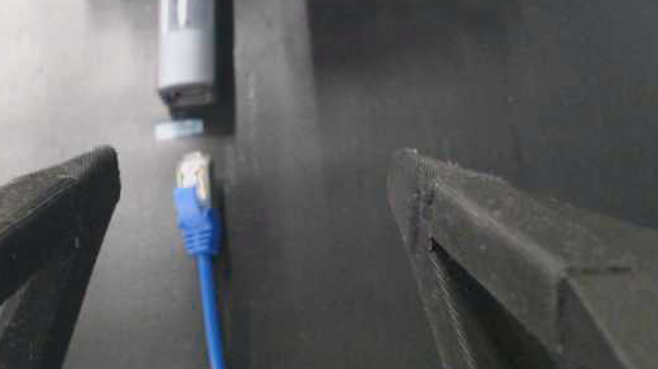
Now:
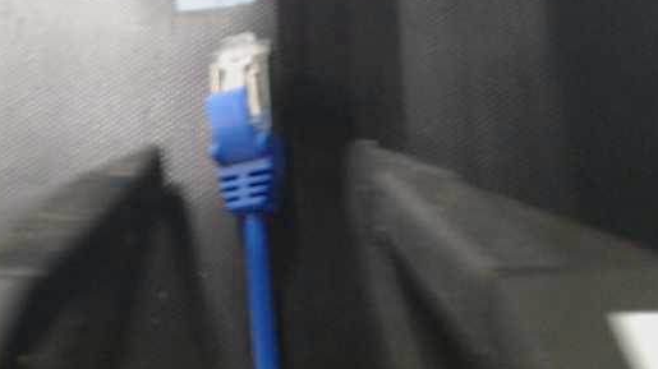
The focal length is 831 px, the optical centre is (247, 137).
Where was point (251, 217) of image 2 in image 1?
[201, 259]
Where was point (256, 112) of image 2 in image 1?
[203, 198]
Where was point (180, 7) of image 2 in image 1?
[158, 136]
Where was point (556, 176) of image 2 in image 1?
[372, 226]
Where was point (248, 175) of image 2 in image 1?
[199, 233]
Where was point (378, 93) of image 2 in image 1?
[273, 183]
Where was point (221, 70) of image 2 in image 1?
[182, 174]
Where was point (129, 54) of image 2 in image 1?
[129, 164]
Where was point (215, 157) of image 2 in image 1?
[179, 224]
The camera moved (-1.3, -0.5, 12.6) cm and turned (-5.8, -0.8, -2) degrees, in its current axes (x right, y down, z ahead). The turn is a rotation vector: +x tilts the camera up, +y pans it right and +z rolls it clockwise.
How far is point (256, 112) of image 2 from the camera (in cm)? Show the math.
Same point in image 1: (203, 198)
Lens distortion: small
With the camera's turn undone = (203, 198) rotated by (5.8, 0.8, 2) degrees = (214, 112)
Parallax in x = 214 - 256 = -42 px
Pixels from centre = 214 - 247 = -33 px
Depth = (focal length * move right - pixels from centre * move ahead) / parallax = (831 * (-1.3) - (-33) * 12.6) / (-42) = (-1080.3 - (-415.8)) / (-42) = -664.5 / (-42) = 15.8 cm
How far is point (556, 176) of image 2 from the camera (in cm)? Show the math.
Same point in image 1: (372, 226)
Lens distortion: small
With the camera's turn undone = (372, 226) rotated by (5.8, 0.8, 2) degrees = (381, 146)
Parallax in x = 381 - 556 = -175 px
Pixels from centre = 381 - 247 = 134 px
Depth = (focal length * move right - pixels from centre * move ahead) / parallax = (831 * (-1.3) - 134 * 12.6) / (-175) = (-1080.3 - 1688.4) / (-175) = -2768.7 / (-175) = 15.8 cm
